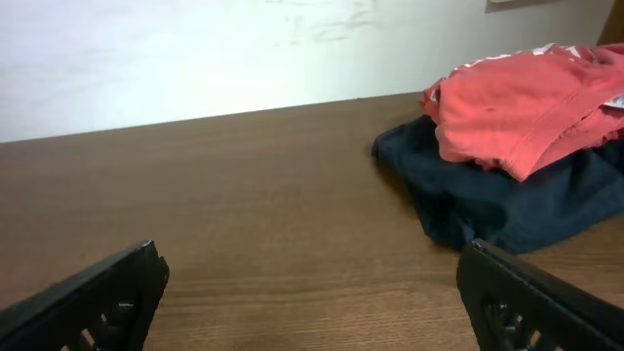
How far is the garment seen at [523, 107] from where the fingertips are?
Distance is 11.4 inches.
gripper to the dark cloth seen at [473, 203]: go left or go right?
Should be right.
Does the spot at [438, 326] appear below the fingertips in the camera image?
Yes.
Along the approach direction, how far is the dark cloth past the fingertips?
6.4 inches forward.
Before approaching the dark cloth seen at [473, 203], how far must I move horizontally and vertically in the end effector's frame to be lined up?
Move the gripper 5.4 inches right and 2.4 inches down.
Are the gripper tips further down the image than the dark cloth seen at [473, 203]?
Yes.
